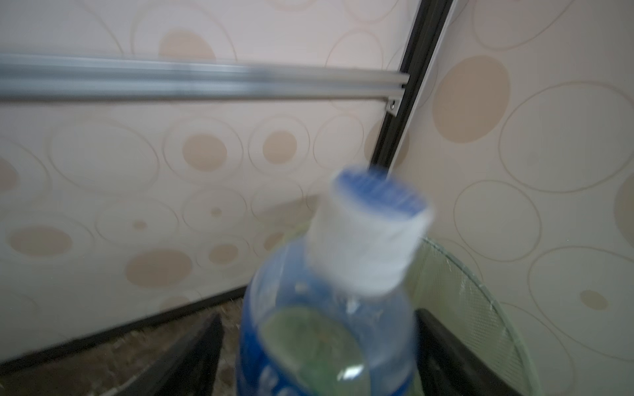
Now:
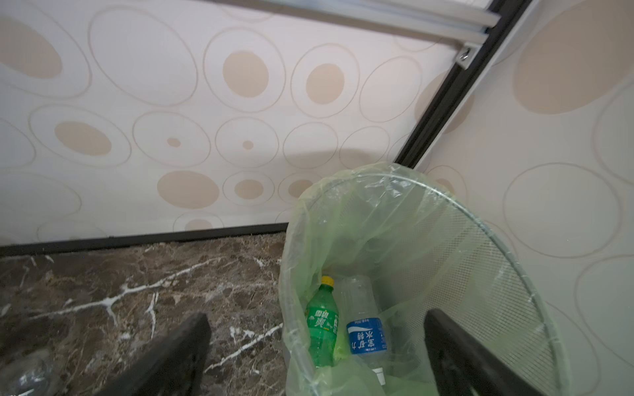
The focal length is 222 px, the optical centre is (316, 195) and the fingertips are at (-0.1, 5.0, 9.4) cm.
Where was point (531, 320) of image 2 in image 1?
[496, 327]
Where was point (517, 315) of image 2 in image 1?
[483, 324]
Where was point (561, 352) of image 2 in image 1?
[525, 353]
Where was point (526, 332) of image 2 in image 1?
[495, 340]
